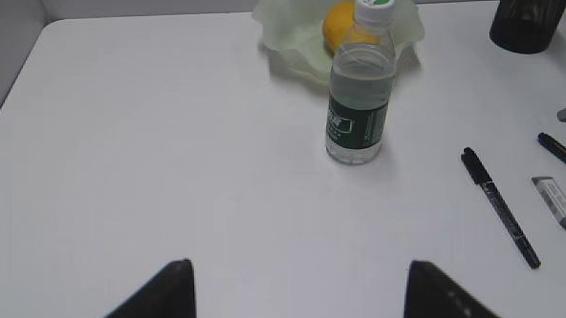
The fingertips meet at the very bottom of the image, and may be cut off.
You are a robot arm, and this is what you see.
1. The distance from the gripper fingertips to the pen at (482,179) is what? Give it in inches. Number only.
15.4
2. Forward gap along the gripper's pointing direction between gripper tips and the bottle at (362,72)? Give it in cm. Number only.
29.9
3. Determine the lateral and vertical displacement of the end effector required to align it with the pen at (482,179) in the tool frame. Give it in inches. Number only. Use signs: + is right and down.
7.3, 3.9
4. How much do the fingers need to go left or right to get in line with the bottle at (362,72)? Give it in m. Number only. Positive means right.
0.058
